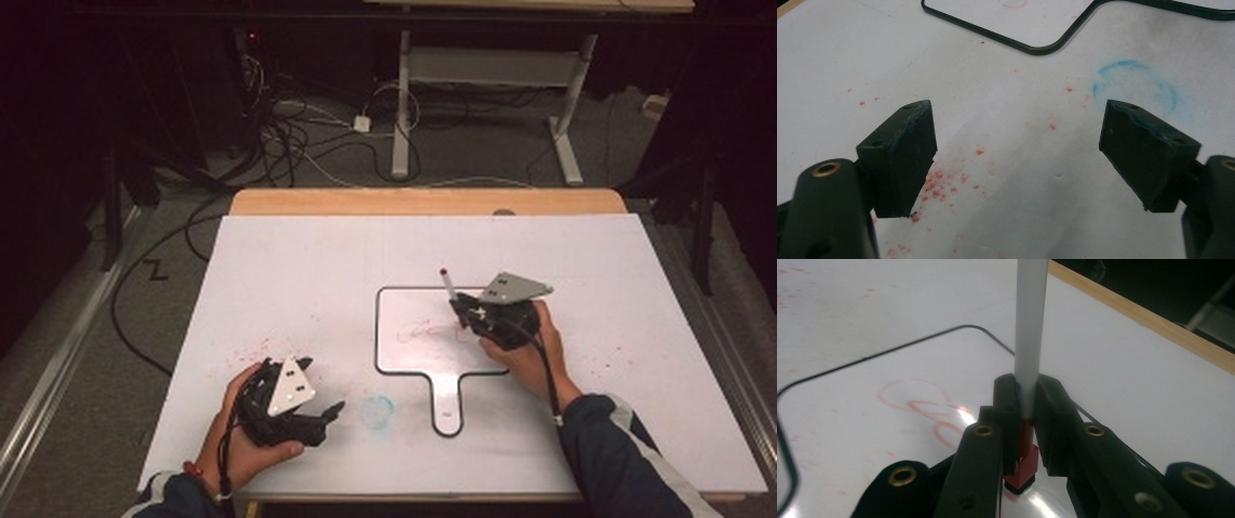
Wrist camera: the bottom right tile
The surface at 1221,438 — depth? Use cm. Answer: 17.5
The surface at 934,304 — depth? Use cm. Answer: 24.0
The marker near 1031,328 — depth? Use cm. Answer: 8.8
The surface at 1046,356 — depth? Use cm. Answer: 21.0
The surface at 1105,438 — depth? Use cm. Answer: 6.8
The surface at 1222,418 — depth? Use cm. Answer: 19.0
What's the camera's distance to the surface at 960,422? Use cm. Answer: 14.8
